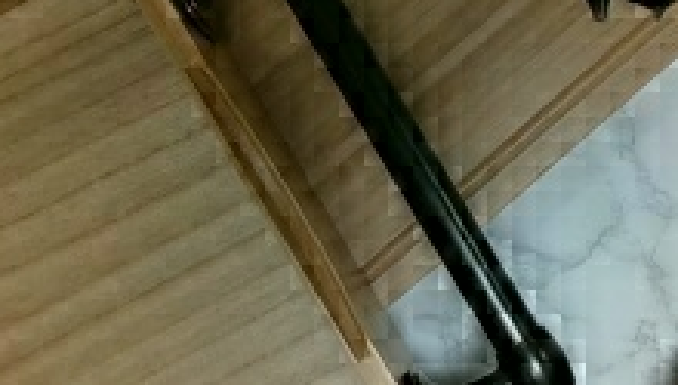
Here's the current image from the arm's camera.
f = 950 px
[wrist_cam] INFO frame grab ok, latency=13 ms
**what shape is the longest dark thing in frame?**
It's a long, straight, rounded rod with a bend at its lower end.

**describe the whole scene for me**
Tilted close-up of light brown wood-grain panels with a raised edge between them. A glossy black bar runs diagonally across the frame, and a pale marbled surface shows at the lower right. A few dark bits poke in at the edges.

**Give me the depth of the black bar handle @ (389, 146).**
418 millimeters

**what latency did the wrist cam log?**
The wrist cam logged a latency of 13 ms.

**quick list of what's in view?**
wood panels, black bar, marbled surface

